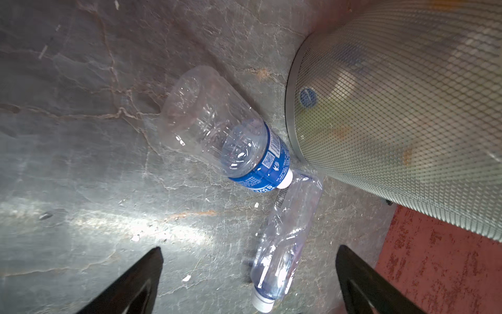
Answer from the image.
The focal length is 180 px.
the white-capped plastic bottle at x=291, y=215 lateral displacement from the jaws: right: 5.5 centimeters
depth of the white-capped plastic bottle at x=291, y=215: 22.8 centimeters
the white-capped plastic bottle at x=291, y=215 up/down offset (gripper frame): down: 7.9 centimeters
